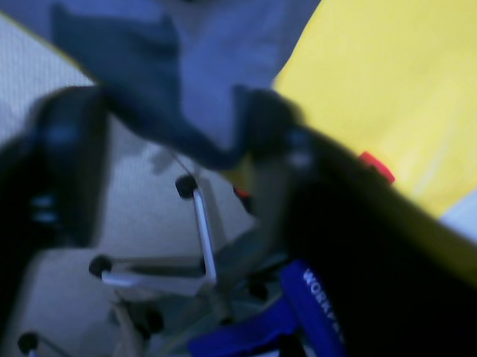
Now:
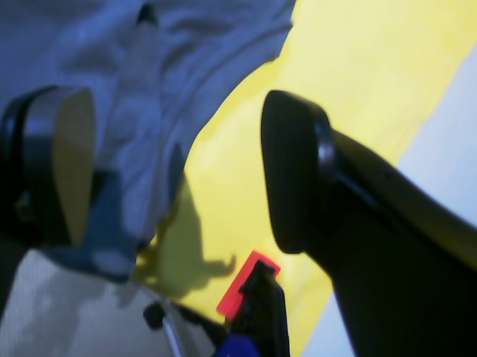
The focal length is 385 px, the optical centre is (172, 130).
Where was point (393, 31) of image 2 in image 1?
out of view
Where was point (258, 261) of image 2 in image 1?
[371, 164]
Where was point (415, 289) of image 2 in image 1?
on the gripper
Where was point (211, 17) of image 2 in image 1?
out of view
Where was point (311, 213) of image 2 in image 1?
on the gripper
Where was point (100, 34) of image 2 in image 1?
out of view
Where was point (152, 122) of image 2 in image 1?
out of view
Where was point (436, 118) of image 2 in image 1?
out of view
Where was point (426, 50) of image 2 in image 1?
out of view
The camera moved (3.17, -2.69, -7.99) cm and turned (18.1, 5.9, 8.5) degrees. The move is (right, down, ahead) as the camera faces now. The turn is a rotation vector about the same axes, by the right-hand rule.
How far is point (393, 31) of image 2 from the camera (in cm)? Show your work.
Same point in image 1: out of view, so can't triangulate
Depth by eye: about 30.8 cm
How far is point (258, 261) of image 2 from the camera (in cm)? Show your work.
Same point in image 1: (371, 164)
Lens distortion: small
With the camera's turn undone = (371, 164) rotated by (-18.1, -5.9, -8.5) degrees = (346, 260)
Parallax in x = 346 - 258 = 88 px
Pixels from centre = 346 - 172 = 174 px
Depth = (focal length * move right - pixels from centre * move ahead) / parallax = (385 * 3.17 - 174 * (-7.99)) / 88 = (1220.45 - (-1390.26)) / 88 = 2610.71 / 88 = 29.7 cm
